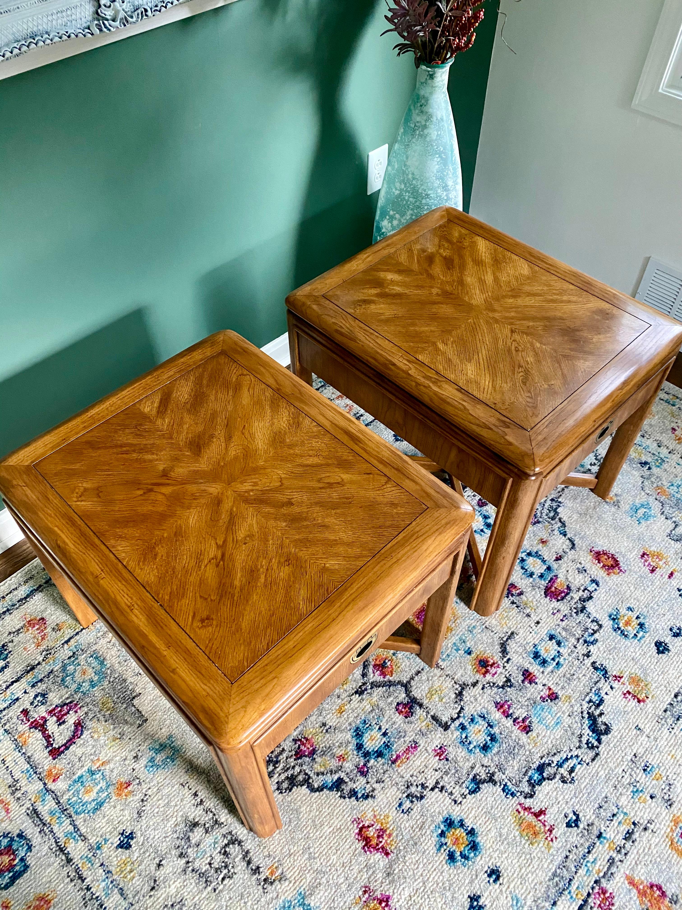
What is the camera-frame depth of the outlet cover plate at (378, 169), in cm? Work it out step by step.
Opposite edges: (387, 143), (368, 194)
True span across the view: about 14.7 cm
Apparent span = sqrt((387 - 368)^2 + (194 - 143)^2) = 54 px
Focal length: about 670 px
Distance = focal length * true span / apparent span = 670 * 14.7 / 54 = 182.4 cm
